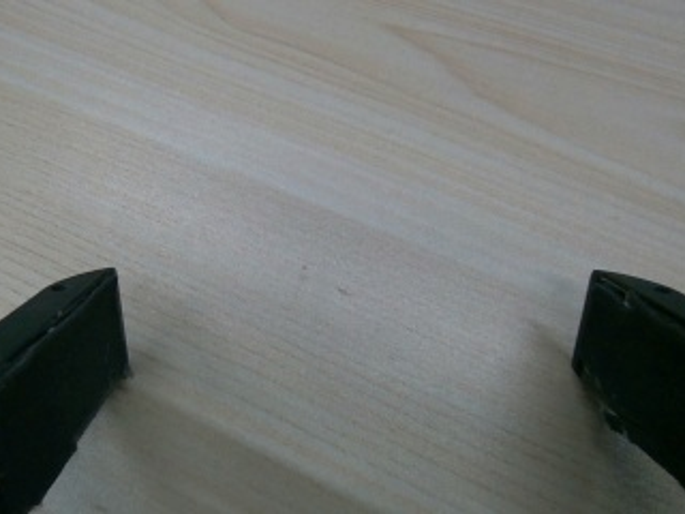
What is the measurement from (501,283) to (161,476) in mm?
83

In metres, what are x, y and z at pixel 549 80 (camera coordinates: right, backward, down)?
(0.060, -0.140, -0.052)

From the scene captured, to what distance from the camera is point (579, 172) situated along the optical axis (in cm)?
12.5

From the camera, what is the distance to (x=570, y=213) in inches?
4.70

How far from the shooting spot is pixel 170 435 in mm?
89

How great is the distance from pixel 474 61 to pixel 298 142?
0.200 ft

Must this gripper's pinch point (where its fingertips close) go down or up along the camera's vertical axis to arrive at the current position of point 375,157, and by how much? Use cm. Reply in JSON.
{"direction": "up", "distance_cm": 3.3}

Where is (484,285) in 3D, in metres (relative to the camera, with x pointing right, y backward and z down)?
(0.032, -0.109, 0.007)

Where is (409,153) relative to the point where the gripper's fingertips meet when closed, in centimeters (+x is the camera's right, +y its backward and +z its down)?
(1.7, -1.2, -3.4)

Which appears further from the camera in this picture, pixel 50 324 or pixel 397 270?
pixel 397 270

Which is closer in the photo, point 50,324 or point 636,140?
point 50,324

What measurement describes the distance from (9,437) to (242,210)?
0.071 meters

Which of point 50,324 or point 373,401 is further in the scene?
point 373,401

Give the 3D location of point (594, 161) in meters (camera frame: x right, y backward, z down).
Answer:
(0.066, -0.127, -0.025)

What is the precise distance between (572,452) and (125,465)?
8.7cm

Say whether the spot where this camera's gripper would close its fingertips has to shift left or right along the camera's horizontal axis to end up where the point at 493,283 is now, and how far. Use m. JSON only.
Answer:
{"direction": "right", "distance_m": 0.034}

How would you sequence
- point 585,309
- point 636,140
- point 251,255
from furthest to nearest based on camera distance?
point 636,140 > point 251,255 > point 585,309

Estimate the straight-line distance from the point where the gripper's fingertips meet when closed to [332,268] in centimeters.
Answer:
0.6

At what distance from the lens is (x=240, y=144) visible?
0.123m

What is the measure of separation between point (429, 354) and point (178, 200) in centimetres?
7.0

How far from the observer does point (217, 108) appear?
0.422ft

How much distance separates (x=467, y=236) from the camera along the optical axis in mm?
114

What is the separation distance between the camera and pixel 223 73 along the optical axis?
13.5 cm

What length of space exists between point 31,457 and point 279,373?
0.048 metres

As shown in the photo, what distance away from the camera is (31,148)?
0.119m

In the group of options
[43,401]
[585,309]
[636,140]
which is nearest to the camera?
[43,401]

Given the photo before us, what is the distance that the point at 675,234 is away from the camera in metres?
0.118
